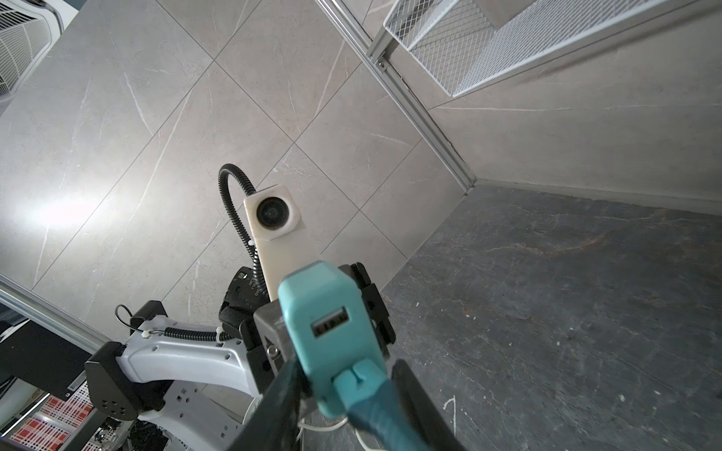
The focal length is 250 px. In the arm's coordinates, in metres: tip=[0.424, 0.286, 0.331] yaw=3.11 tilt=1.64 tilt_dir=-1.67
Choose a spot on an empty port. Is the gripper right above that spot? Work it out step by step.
Empty port: pixel (330, 322)
Spot straight below the gripper: (342, 369)
Gap right in the picture ≈ 0.013 m, ignoring height (the point only appears left of the landing spot because of the viewpoint)
Gap up in the picture ≈ -0.004 m
Picture right, in the arm's axes = (cos(yaw), sin(yaw)) = (cos(3.11), sin(3.11)) = (-1.000, 0.032)
Picture up, in the arm's axes = (-sin(yaw), cos(yaw)) = (-0.032, -1.000)
Move = gap right · picture right + gap up · picture up = 0.013 · (-1.000, 0.032) + (-0.004) · (-0.032, -1.000) = (-0.013, 0.004) m
Goal = tip + move = (0.424, 0.286) + (-0.013, 0.004) = (0.411, 0.290) m
Length of the move = √((-0.013)² + 0.004²) = 0.014 m
Lined up (within 0.02 m)? 0.014 < 0.02, so yes
